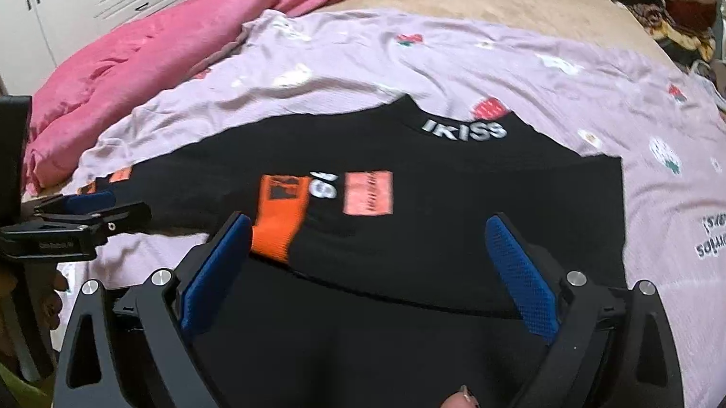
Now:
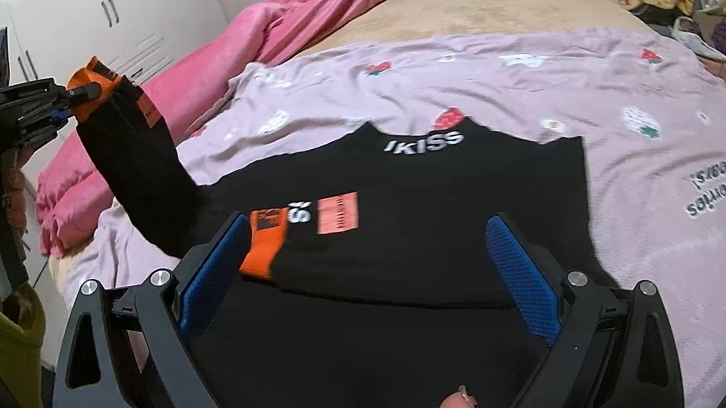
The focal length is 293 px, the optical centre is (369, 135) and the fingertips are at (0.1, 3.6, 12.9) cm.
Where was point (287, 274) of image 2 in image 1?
[304, 258]
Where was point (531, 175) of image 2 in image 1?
[574, 186]
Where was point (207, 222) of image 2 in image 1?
[209, 181]
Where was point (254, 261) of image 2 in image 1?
[267, 238]
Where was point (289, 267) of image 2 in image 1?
[308, 251]
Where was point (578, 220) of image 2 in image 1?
[614, 241]
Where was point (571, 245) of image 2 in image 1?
[606, 265]
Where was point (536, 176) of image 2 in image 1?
[578, 189]
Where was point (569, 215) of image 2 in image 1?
[605, 234]
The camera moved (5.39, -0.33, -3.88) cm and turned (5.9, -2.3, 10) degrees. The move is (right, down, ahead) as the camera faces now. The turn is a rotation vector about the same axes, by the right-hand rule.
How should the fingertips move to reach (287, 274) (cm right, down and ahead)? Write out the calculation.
In image 1: (304, 258)
Lens distortion: too large to triangulate
Depth ≈ 23.6 cm
Right of the camera ≈ -7.4 cm
Down from the camera ≈ 12.6 cm
From the fingertips = (right, down, depth) − fingertips = (-7.4, 12.6, 23.6) − (0.1, 3.6, 12.9) = (-7.5, 9.0, 10.7) cm
Is that point where the fingertips would close? no
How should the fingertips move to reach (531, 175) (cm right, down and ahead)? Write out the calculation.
In image 1: (574, 186)
Lens distortion: too large to triangulate
Depth ≈ 25.5 cm
Right of the camera ≈ 16.0 cm
Down from the camera ≈ 4.0 cm
From the fingertips = (right, down, depth) − fingertips = (16.0, 4.0, 25.5) − (0.1, 3.6, 12.9) = (15.9, 0.4, 12.6) cm
Is that point where the fingertips would close? no
